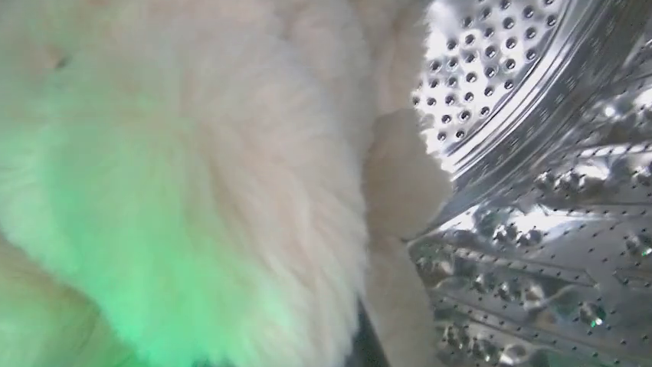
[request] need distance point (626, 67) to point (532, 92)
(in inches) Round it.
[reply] 3 inches
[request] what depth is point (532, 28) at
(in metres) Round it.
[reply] 0.28 metres
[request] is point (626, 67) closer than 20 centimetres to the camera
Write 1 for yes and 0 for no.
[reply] 0
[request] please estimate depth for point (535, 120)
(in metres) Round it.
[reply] 0.30 metres
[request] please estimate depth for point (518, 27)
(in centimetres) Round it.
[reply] 27 centimetres
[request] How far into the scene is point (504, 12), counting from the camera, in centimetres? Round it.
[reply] 27 centimetres
